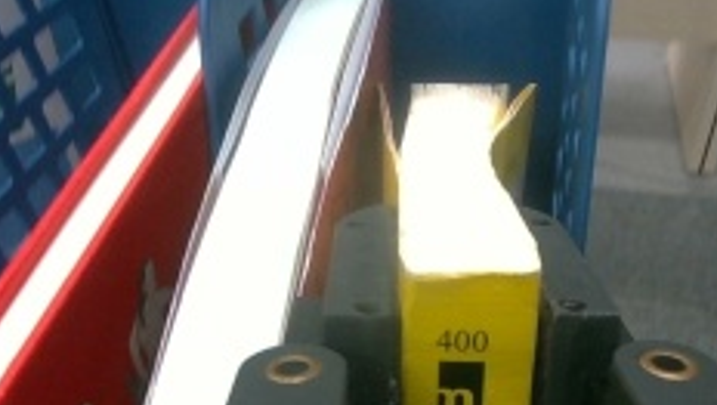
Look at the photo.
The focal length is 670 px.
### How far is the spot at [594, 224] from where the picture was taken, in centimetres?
About 143.5 cm.

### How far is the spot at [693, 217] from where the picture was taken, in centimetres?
About 142.0 cm.

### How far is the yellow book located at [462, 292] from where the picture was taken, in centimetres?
About 7.4 cm.

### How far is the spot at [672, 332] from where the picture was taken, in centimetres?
About 119.5 cm.

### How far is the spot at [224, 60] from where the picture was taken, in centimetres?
About 15.5 cm.

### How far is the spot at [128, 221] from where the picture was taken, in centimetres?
About 11.9 cm.

